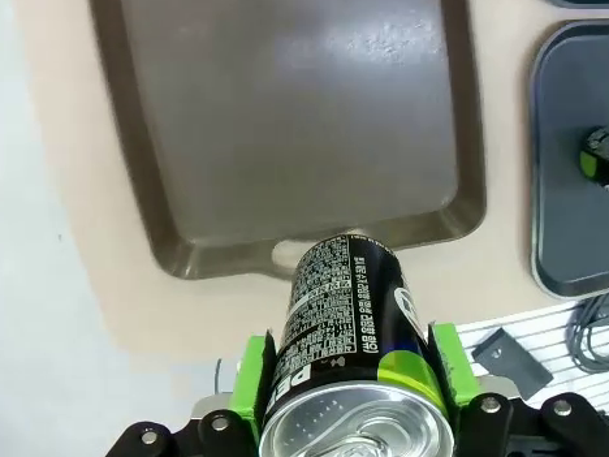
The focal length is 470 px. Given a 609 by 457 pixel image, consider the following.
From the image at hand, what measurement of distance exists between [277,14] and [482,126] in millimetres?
181

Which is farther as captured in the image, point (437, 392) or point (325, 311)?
point (325, 311)

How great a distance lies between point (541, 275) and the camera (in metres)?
0.41

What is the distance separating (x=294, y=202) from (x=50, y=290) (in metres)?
0.63

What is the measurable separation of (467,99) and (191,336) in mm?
344

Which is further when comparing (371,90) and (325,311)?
(371,90)

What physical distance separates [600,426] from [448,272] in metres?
0.34

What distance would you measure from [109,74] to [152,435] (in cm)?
31.3

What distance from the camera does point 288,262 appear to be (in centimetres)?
40.5

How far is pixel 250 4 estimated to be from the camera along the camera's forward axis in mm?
334

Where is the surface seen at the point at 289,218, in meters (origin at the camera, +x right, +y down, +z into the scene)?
(-0.013, -0.009, 0.404)

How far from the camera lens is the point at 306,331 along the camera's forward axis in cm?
13.8

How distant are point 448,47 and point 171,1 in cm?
22.2

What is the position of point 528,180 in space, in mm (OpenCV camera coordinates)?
(200, -42, 386)

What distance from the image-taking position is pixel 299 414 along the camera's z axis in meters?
0.11

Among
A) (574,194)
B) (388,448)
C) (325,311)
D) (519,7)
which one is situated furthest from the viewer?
(574,194)

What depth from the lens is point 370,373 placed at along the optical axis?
0.11m

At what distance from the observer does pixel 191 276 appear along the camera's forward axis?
16.02 inches

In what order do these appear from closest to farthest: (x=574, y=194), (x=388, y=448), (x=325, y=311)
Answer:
(x=388, y=448), (x=325, y=311), (x=574, y=194)

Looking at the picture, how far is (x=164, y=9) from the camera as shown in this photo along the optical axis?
335 mm

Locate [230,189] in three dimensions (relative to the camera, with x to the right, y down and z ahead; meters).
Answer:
(-0.062, -0.033, 0.395)

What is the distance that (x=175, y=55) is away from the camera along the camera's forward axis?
0.35 m

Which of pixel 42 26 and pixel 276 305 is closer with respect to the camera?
pixel 42 26
